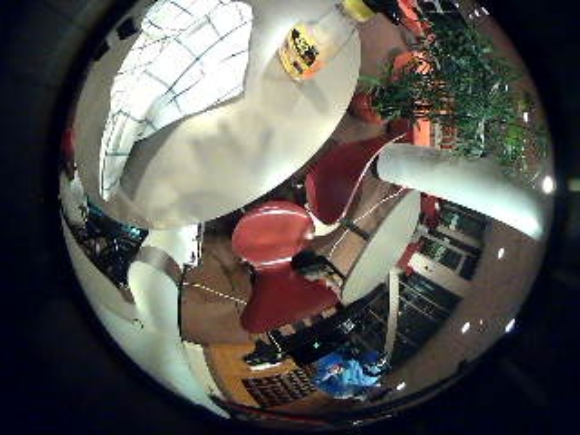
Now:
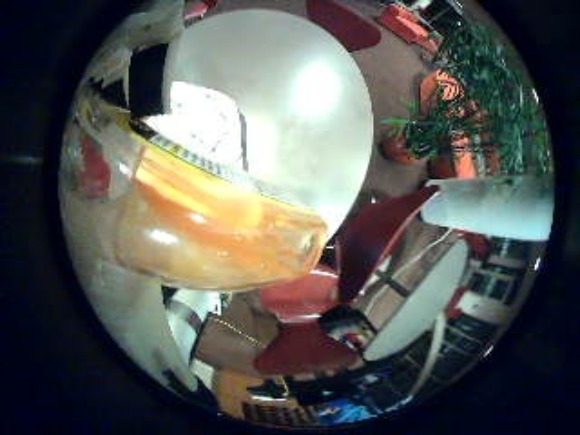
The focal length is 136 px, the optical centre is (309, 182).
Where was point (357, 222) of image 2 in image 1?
[329, 158]
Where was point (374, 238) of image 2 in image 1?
[348, 165]
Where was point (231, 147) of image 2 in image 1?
[239, 42]
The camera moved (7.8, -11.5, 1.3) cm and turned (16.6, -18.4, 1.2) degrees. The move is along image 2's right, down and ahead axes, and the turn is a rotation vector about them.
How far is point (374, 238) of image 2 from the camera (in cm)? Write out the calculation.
Same point in image 1: (348, 165)
Lens distortion: too large to triangulate
Depth: about 39.8 cm
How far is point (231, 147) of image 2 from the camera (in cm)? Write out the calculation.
Same point in image 1: (239, 42)
Lens distortion: too large to triangulate
Depth: about 21.7 cm
